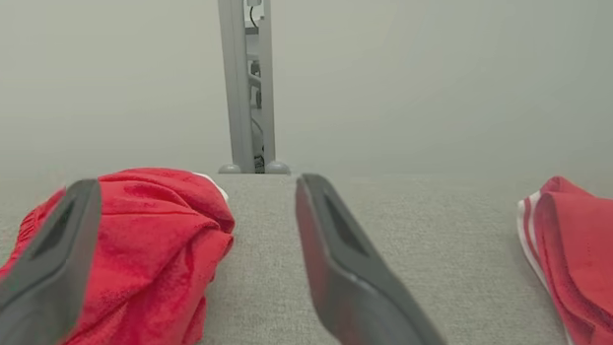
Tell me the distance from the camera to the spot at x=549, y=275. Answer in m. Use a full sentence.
The spot at x=549, y=275 appears at a camera distance of 0.313m.
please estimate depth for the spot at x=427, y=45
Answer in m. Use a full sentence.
From the lens, the spot at x=427, y=45 is about 0.685m away.
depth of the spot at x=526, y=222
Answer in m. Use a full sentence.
The spot at x=526, y=222 lies at roughly 0.353m from the camera.
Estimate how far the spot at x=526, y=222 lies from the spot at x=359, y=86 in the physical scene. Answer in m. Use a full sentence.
distance from the spot at x=359, y=86 to the spot at x=526, y=222 is roughly 0.392m
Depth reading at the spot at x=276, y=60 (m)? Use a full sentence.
The camera is separated from the spot at x=276, y=60 by 0.691m.
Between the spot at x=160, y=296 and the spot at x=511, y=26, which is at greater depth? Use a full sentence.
When the spot at x=160, y=296 and the spot at x=511, y=26 are compared by camera distance, the farther is the spot at x=511, y=26.
